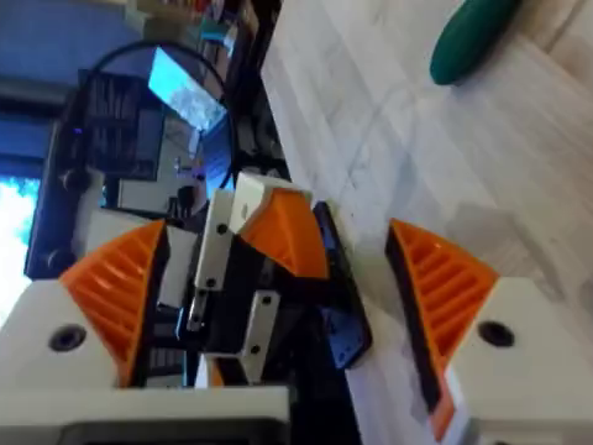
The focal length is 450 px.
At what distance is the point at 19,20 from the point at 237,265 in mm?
3365

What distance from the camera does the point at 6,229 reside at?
2.698 meters

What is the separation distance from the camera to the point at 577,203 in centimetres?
27.4

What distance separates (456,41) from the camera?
0.344 metres

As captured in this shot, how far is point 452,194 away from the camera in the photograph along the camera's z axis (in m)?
0.371

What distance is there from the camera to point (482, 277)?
0.138 metres

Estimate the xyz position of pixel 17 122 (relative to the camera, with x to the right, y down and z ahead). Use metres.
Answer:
(-1.981, -0.708, 3.092)

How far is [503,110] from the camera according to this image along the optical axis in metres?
0.332

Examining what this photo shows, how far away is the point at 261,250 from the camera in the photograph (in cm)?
25.0

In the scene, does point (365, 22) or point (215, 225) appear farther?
point (365, 22)

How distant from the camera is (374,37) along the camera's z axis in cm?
51.1

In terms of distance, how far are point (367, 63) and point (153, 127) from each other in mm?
1646

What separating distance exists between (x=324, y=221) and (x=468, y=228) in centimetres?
22.3

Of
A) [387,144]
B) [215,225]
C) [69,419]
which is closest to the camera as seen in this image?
[69,419]

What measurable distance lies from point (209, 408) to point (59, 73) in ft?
11.724

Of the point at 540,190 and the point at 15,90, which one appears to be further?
the point at 15,90

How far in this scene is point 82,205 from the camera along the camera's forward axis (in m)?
0.314

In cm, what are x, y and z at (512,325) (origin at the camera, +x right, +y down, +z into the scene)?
(5.5, 2.6, 11.9)

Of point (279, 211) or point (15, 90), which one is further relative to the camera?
point (15, 90)

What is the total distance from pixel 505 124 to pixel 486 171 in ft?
0.116

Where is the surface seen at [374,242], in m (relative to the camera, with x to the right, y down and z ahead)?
(0.079, 0.021, 0.466)

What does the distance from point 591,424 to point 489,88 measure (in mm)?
299

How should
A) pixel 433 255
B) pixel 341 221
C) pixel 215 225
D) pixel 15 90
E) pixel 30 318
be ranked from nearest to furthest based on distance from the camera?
pixel 30 318 < pixel 433 255 < pixel 215 225 < pixel 341 221 < pixel 15 90
